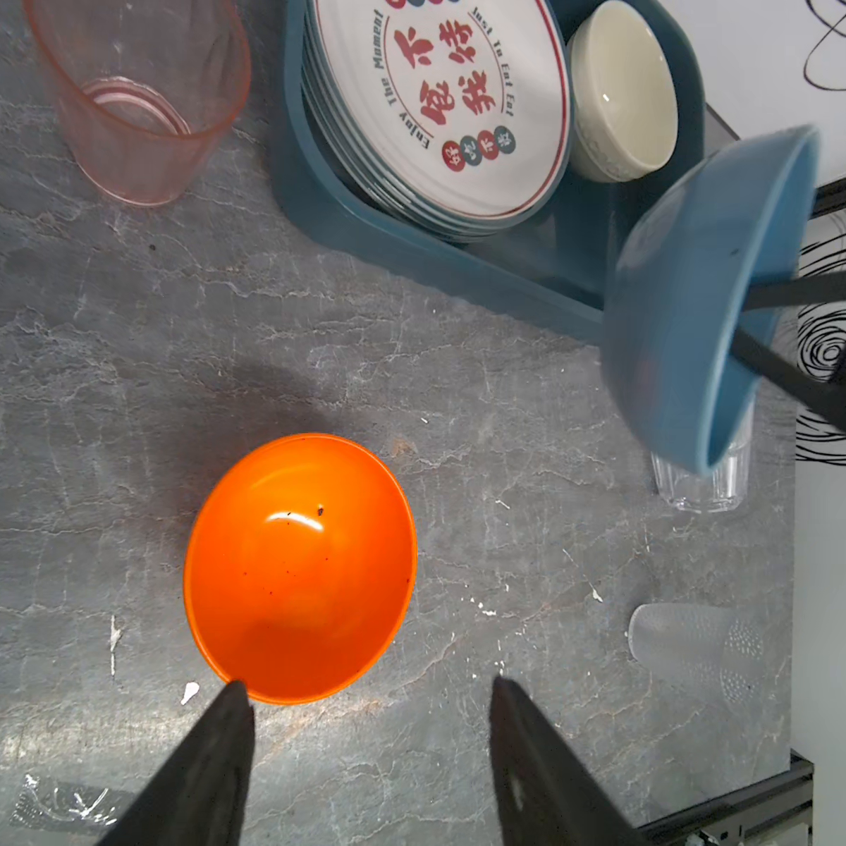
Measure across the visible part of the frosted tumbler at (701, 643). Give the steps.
Actual span: about 6.6 cm
Edges: (685, 689), (714, 607)
Span in pixels = sqrt((714 - 685)^2 + (689 - 607)^2) = 87 px
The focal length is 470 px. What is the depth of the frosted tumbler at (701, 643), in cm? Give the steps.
Distance from the camera = focal length * actual span / span in pixels = 470 * 6.6 / 87 = 35.7 cm
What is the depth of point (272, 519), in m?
0.240
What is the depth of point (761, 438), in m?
0.580
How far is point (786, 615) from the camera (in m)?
0.595
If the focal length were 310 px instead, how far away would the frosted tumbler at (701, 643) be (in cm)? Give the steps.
Distance from the camera = focal length * actual span / span in pixels = 310 * 6.6 / 87 = 23.5 cm
